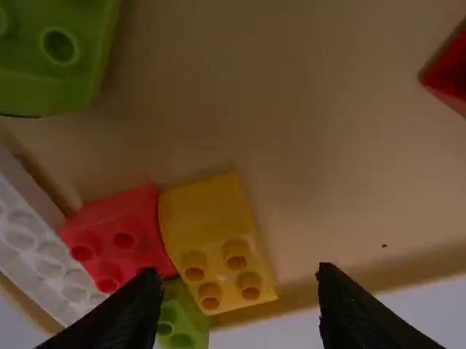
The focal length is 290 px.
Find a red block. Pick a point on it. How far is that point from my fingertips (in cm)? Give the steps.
Where the fingertips would meet: at (240, 280), depth ≈ 9.5 cm
Red block: at (112, 236), depth ≈ 9.8 cm
Forward = object depth - fingertip depth = 9.8 - 9.5 = 0.3 cm
Right of the fingertips ≈ -4.4 cm
Down from the fingertips ≈ -1.4 cm
Distance = sqrt(forward^2 + right^2 + down^2) = sqrt(0.3^2 + (-4.4)^2 + (-1.4)^2) = 4.6 cm
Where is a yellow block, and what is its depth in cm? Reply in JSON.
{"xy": [214, 247], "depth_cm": 10.2}
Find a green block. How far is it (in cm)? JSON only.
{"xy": [55, 41], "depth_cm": 7.1}
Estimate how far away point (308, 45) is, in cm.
9.1
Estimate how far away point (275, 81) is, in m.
0.095
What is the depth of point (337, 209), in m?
0.119
